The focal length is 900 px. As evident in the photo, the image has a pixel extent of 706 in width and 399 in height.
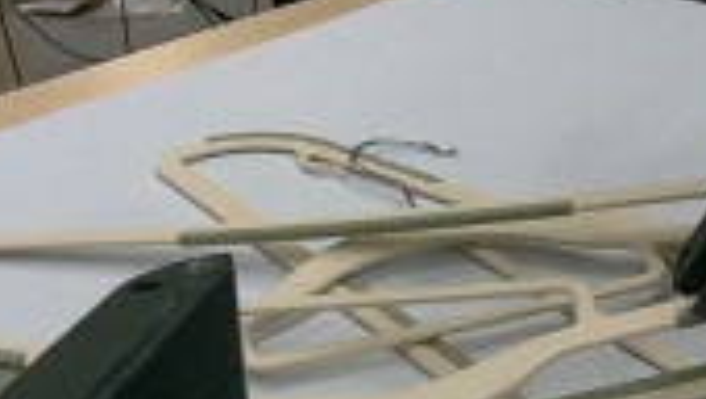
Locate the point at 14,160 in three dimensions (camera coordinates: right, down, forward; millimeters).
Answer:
(-154, -18, 455)

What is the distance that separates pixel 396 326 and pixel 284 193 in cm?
11.1

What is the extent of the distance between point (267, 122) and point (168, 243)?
4.51 inches

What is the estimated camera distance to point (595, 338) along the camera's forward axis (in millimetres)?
286

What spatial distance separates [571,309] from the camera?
12.48 inches

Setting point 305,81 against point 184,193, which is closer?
point 184,193

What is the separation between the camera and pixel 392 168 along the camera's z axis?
415 millimetres

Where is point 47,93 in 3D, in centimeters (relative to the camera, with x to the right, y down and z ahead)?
(-17.5, -6.1, 57.3)

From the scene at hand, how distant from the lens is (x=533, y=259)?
1.136 feet

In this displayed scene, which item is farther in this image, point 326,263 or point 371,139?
point 371,139

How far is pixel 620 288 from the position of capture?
0.323 meters

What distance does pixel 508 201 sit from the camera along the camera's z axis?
0.386 meters

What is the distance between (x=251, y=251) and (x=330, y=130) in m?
0.112

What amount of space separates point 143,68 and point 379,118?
7.69 inches

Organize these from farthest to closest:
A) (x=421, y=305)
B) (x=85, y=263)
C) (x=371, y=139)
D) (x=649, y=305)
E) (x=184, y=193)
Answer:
1. (x=371, y=139)
2. (x=184, y=193)
3. (x=85, y=263)
4. (x=421, y=305)
5. (x=649, y=305)

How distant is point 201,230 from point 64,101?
22.1 cm

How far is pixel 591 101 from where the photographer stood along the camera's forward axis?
18.58 inches

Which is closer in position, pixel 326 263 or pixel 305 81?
pixel 326 263

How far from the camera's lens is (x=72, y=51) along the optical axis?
2271mm

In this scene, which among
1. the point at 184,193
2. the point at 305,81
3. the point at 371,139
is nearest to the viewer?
the point at 184,193

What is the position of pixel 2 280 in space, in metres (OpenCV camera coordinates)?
(-0.129, 0.031, 0.365)

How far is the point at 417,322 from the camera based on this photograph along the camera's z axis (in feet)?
1.043

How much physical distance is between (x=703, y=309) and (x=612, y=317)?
0.052 m
